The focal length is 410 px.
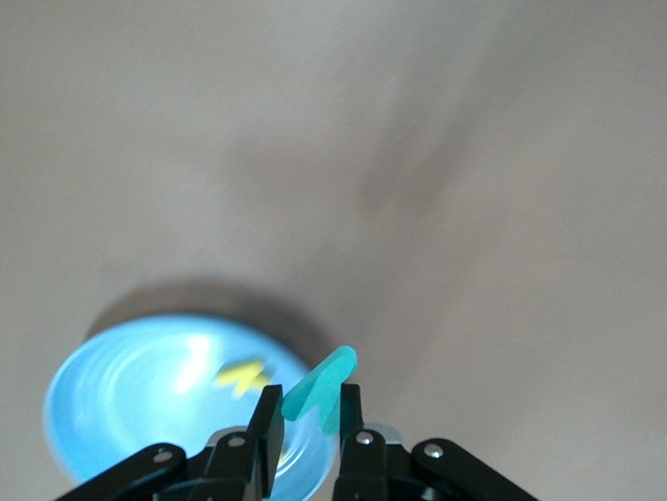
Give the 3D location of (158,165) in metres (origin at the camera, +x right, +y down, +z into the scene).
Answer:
(-0.101, -0.051, 0.229)

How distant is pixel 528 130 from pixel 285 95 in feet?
0.442

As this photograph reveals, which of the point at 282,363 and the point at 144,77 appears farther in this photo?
the point at 282,363

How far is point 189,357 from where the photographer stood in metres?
0.273

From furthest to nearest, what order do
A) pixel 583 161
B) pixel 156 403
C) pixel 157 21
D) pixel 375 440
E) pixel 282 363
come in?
1. pixel 156 403
2. pixel 282 363
3. pixel 583 161
4. pixel 157 21
5. pixel 375 440

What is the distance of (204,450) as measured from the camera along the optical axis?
12.1cm

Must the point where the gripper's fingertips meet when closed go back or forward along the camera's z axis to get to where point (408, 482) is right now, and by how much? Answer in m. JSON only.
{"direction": "back", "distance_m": 0.058}

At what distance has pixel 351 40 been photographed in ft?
0.669

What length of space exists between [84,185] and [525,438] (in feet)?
1.169

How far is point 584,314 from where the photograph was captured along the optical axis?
0.268 meters

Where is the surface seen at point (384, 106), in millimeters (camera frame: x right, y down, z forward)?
(25, -80, 217)

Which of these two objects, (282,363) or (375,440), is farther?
(282,363)

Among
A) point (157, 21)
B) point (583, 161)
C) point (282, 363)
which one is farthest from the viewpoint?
point (282, 363)

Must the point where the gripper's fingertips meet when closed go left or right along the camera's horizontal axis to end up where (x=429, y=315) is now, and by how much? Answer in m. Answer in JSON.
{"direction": "right", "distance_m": 0.072}

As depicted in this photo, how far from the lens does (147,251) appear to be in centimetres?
25.0

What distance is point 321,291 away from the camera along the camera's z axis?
261 mm

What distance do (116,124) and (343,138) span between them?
12.5 centimetres

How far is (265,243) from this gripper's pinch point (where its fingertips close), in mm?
114

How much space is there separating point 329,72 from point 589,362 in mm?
261

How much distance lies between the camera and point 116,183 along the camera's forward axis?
0.234m

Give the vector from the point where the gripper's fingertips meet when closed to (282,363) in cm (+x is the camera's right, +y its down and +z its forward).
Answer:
(-2.5, 0.9, 10.2)

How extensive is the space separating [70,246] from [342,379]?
0.672ft

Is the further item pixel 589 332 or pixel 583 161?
pixel 589 332

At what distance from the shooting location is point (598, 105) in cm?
21.6

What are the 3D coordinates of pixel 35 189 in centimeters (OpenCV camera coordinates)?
(-17.7, -3.9, 23.5)

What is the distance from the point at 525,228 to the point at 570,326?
8.3 cm

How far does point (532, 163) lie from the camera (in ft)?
0.749
